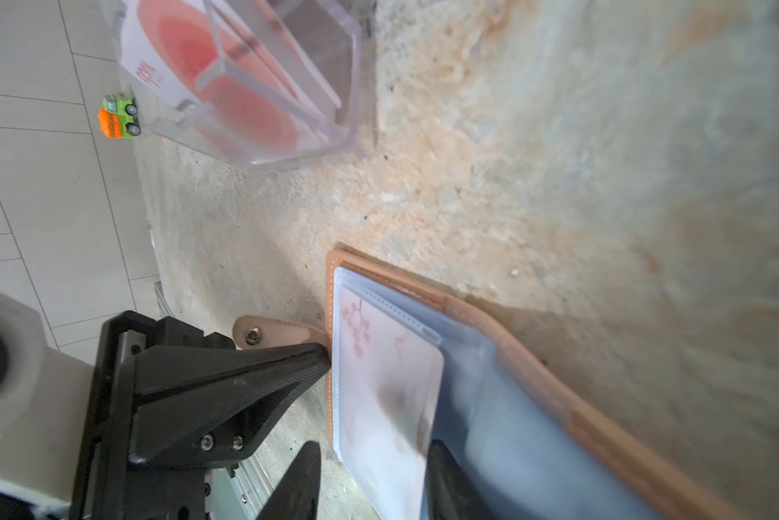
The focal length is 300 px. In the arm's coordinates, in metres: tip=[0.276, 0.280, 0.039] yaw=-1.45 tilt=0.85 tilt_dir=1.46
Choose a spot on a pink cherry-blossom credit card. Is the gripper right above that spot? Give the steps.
Pink cherry-blossom credit card: at (385, 392)
Where the gripper would land: (416, 420)
Gap right in the image ≈ -0.016 m
Gap up in the image ≈ 0.003 m
Image right, in the arm's axes = (cos(yaw), sin(yaw)) = (cos(-1.45), sin(-1.45)) = (0.121, -0.993)
Image up, in the arm's axes = (-sin(yaw), cos(yaw)) = (0.993, 0.121)
Move = gap right * image right + gap up * image up = -0.016 * (0.121, -0.993) + 0.003 * (0.993, 0.121) = (0.001, 0.016) m
Target = tip + move = (0.276, 0.280) + (0.001, 0.016) = (0.277, 0.296) m
Length of the move = sqrt(0.001^2 + 0.016^2) = 0.016 m
Lined up (within 0.02 m)? 0.016 < 0.02, so yes
